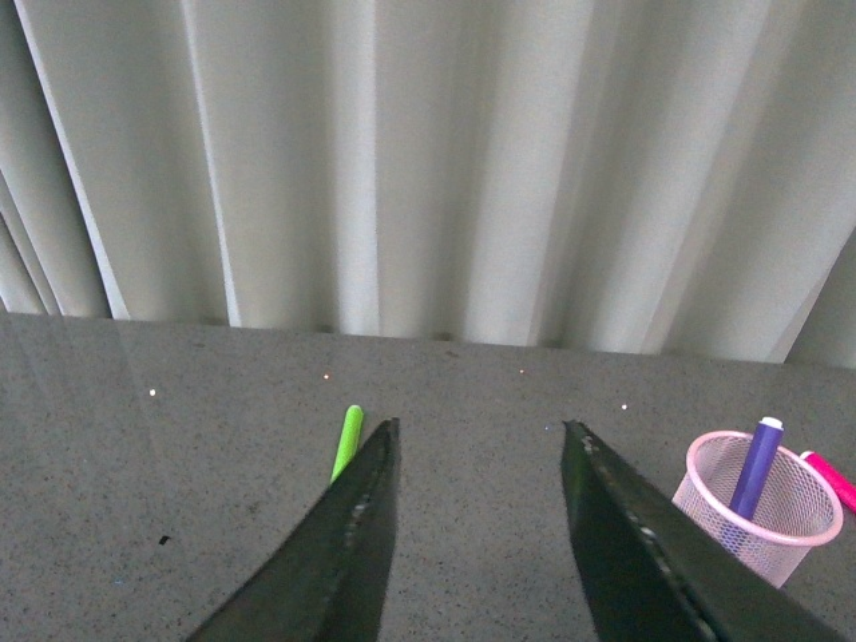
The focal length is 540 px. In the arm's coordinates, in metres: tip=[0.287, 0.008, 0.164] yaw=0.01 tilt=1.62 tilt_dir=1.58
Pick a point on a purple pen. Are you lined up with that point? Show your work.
Purple pen: pixel (768, 434)
Spot straight below the gripper: below the picture
Offset right in the picture ≈ 0.228 m
Offset up in the picture ≈ 0.204 m
Picture right, in the arm's axes = (cos(yaw), sin(yaw)) = (cos(0.01), sin(0.01)) = (1.000, 0.010)
Picture up, in the arm's axes = (-sin(yaw), cos(yaw)) = (-0.010, 1.000)
Move = offset right × picture right + offset up × picture up = 0.228 × (1.000, 0.010) + 0.204 × (-0.010, 1.000) = (0.226, 0.206) m
Goal = tip + move = (0.287, 0.008) + (0.226, 0.206) = (0.513, 0.214) m
Length of the move = √(0.226² + 0.206²) = 0.306 m
Lined up (within 0.02 m)? 0.306 ≥ 0.02, so no
